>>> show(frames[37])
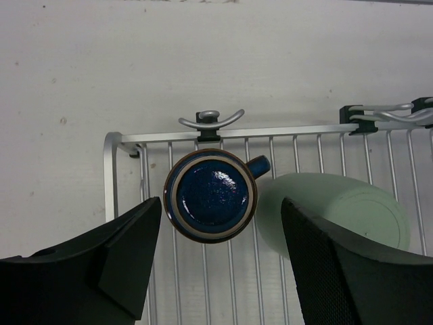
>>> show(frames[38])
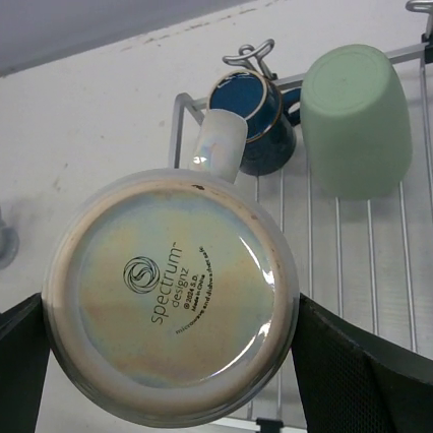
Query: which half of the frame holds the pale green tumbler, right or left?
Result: right
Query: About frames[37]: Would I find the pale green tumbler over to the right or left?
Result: right
